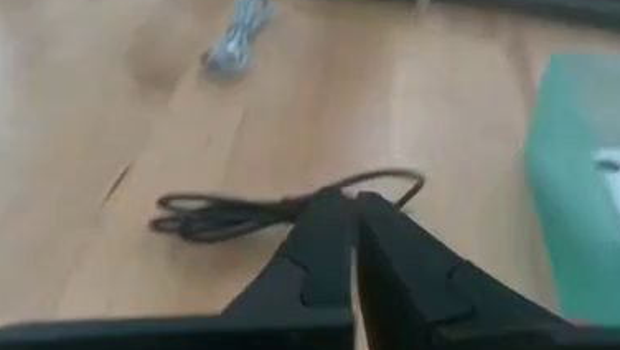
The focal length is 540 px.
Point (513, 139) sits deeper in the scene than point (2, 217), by 9.4 cm.
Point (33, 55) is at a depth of 35.1 cm.
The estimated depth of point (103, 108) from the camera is 32.1 cm.
